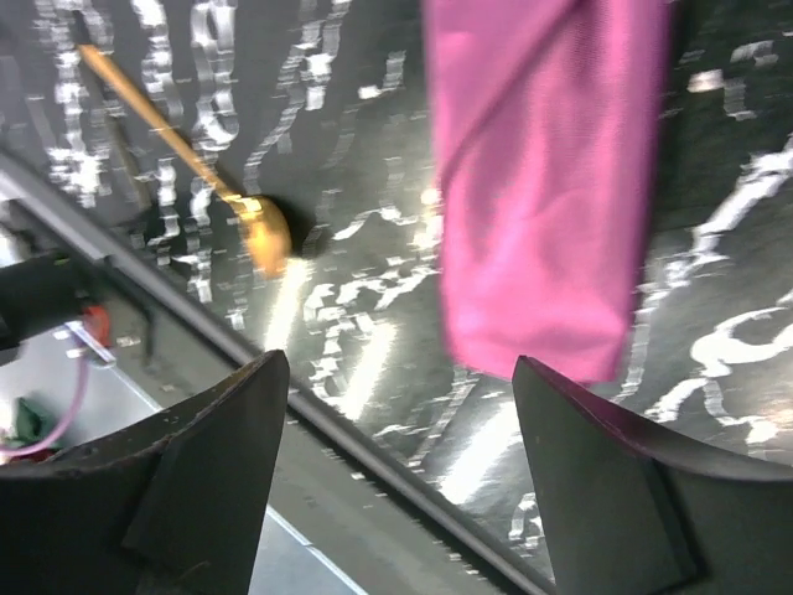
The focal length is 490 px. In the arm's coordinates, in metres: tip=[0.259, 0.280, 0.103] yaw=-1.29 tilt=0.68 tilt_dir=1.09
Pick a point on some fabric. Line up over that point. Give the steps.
Fabric: at (547, 86)
Going straight down, the gripper lands at: (482, 289)
Gap right in the image ~ 0.016 m
Gap up in the image ~ 0.079 m
Image right, in the arm's axes = (cos(yaw), sin(yaw)) = (cos(-1.29), sin(-1.29)) = (0.277, -0.961)
Image up, in the arm's axes = (-sin(yaw), cos(yaw)) = (0.961, 0.277)
Move = gap right * image right + gap up * image up = 0.016 * (0.277, -0.961) + 0.079 * (0.961, 0.277) = (0.080, 0.007) m
Goal = tip + move = (0.259, 0.280) + (0.080, 0.007) = (0.339, 0.287) m
Distance to move = sqrt(0.080**2 + 0.007**2) = 0.080 m
Lined up to begin with (within 0.02 m)? 0.080 >= 0.02, so no
